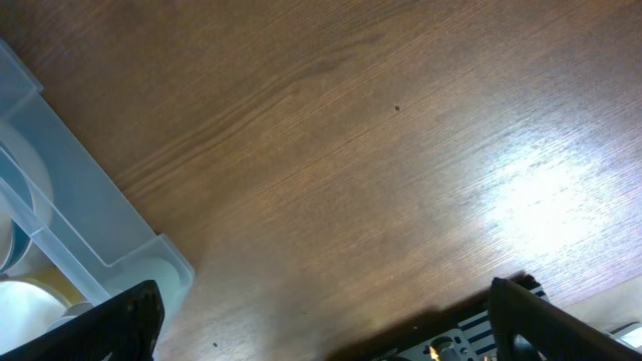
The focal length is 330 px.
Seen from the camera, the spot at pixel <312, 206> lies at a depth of 37.3 centimetres.
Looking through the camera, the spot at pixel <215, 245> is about 39.3 centimetres away.
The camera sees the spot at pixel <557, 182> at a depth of 35.1 centimetres.
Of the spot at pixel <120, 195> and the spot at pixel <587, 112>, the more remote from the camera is the spot at pixel <120, 195>.
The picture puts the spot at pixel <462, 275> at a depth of 38.4 centimetres.
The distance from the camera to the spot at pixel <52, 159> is 37.2 centimetres.
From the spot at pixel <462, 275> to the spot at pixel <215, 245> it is 29.8 centimetres.
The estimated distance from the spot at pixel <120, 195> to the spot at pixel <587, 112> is 51.9 centimetres.
